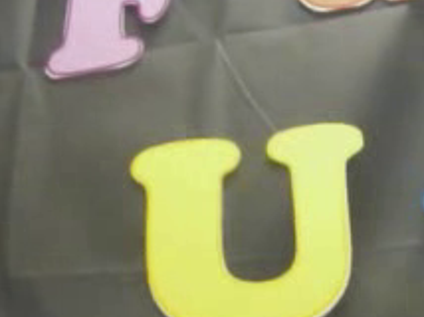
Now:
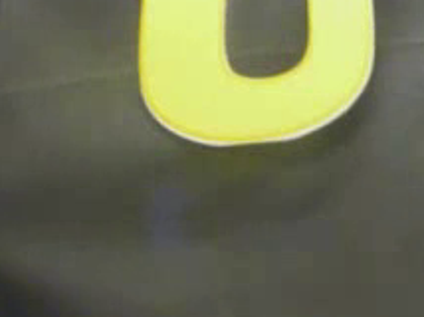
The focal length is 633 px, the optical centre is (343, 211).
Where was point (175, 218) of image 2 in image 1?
out of view
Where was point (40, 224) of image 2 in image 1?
out of view
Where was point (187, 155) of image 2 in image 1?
out of view
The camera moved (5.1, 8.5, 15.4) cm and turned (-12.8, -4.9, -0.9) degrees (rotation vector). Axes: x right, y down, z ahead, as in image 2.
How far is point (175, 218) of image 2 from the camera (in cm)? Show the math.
In image 1: out of view, so can't triangulate
Depth: about 77.2 cm
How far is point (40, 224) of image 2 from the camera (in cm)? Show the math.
In image 1: out of view, so can't triangulate
Depth: about 79.0 cm
